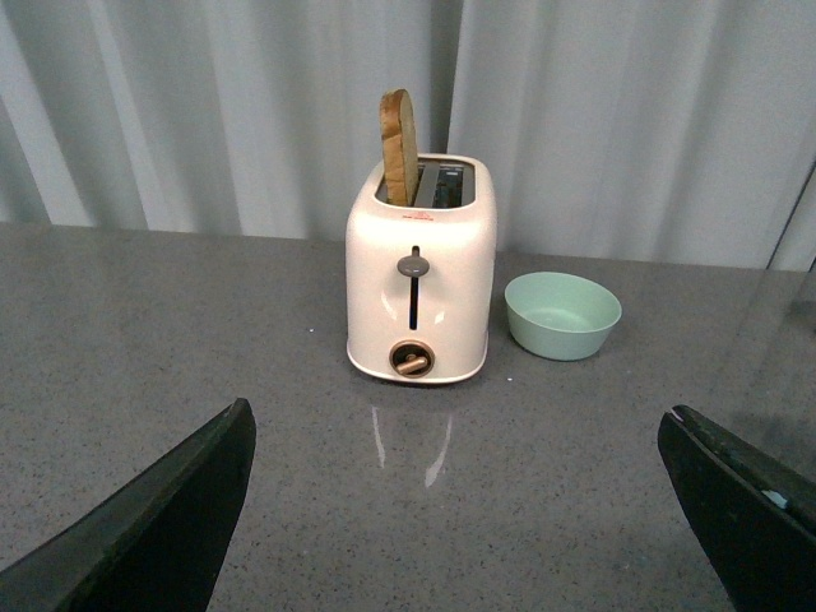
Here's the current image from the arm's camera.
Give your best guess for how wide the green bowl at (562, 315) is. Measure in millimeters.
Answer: around 113 mm
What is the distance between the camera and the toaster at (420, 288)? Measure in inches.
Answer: around 16.1 in
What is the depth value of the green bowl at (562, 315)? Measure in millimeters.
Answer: around 587 mm
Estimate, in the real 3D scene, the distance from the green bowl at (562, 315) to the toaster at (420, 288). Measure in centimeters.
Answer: around 24.7 cm
